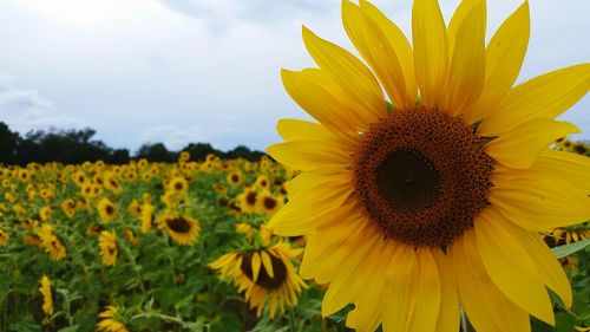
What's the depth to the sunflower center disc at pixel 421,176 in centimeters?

Estimated at 58.8 cm.

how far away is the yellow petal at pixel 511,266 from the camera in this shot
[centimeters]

The yellow petal at pixel 511,266 sits about 54.7 cm away.

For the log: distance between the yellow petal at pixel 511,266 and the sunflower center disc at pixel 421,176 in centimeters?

Just about 8.7 cm.

